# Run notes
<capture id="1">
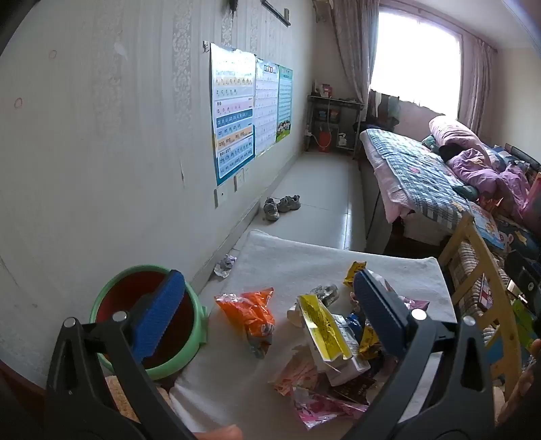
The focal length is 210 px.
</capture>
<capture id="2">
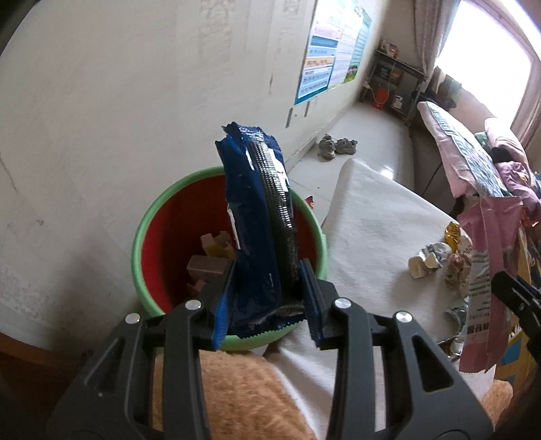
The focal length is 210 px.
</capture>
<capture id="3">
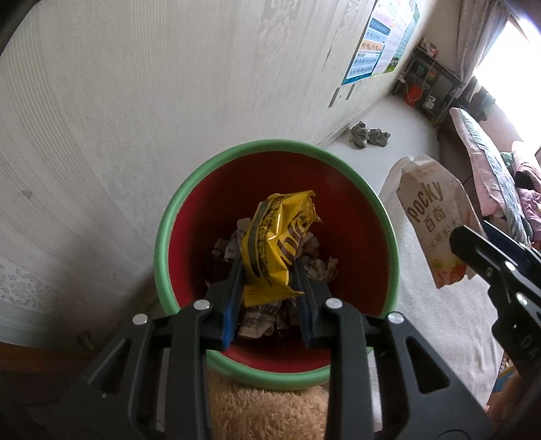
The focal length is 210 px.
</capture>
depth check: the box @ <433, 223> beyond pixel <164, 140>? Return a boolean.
False

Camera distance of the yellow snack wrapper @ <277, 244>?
About 9.8 centimetres.

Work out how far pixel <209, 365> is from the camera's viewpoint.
About 11.0 centimetres.

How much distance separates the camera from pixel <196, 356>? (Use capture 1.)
About 26.5 centimetres.

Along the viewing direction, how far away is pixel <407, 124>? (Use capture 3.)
About 145.2 centimetres.

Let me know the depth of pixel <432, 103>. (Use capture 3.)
About 163.7 centimetres.

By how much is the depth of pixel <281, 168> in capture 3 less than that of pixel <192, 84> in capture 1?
28.9 centimetres.

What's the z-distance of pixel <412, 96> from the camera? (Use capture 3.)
About 171.4 centimetres.

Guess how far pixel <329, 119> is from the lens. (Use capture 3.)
About 74.8 centimetres.

